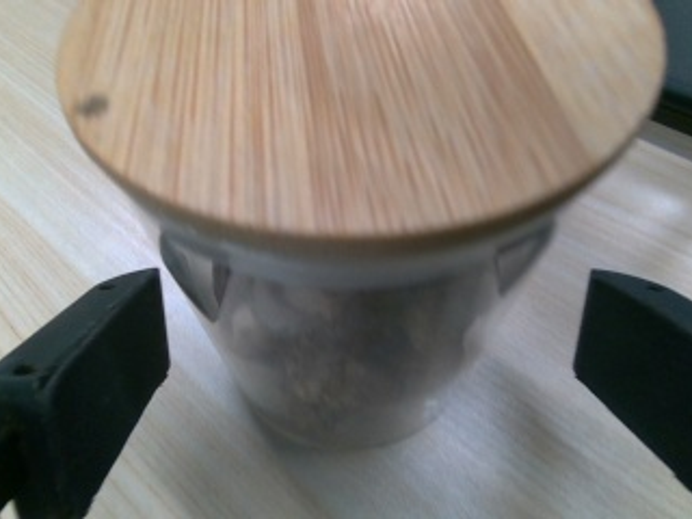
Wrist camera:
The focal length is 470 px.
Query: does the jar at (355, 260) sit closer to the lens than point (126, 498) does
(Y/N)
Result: Y
